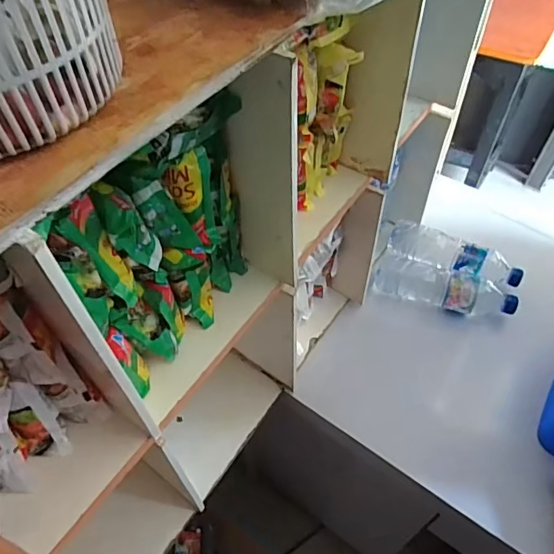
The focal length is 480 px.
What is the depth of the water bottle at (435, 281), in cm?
80.2
